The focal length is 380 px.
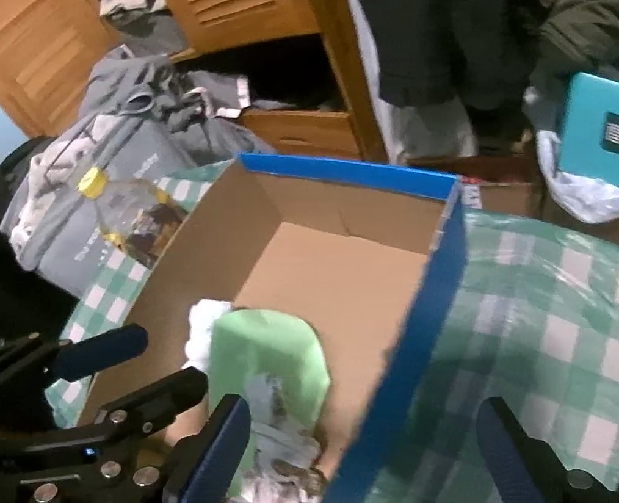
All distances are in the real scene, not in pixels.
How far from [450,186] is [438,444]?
191 mm

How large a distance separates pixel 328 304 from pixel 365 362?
7.2cm

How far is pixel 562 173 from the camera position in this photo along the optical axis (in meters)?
0.40

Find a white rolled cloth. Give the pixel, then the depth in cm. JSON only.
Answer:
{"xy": [206, 320], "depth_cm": 34.2}

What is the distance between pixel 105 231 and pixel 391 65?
441 mm

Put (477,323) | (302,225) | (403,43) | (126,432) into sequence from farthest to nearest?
(403,43) → (302,225) → (477,323) → (126,432)

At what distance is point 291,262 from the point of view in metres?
0.41

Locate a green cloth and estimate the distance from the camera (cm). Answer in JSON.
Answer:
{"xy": [267, 350], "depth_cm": 31.7}

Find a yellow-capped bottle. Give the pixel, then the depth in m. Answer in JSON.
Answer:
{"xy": [133, 210], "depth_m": 0.353}

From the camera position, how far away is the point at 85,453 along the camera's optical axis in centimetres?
10.2

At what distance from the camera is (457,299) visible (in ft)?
1.02

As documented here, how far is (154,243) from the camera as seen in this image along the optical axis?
37.3cm

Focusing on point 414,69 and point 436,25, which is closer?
point 436,25

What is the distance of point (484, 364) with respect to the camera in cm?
26.0

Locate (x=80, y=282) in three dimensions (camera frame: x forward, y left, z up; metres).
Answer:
(0.577, 0.407, -0.038)

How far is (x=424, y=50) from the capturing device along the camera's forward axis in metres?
0.47

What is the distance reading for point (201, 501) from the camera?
72 mm

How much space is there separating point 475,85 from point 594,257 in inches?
12.68

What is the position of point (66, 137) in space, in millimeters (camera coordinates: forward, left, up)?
(676, 538, 266)

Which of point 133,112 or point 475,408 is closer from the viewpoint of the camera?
point 475,408
